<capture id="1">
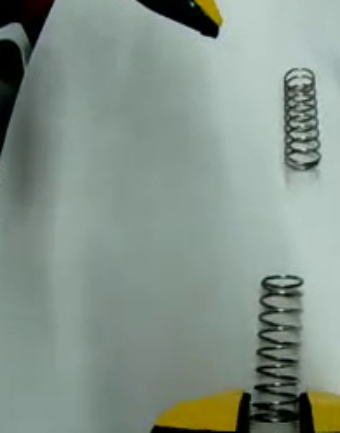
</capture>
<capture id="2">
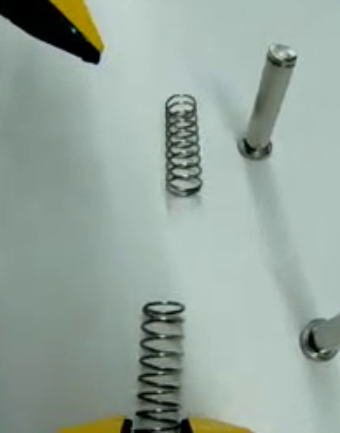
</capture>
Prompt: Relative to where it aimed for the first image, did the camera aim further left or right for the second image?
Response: right

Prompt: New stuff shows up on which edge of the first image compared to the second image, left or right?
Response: left

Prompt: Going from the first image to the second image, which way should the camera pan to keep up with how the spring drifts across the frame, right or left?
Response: left

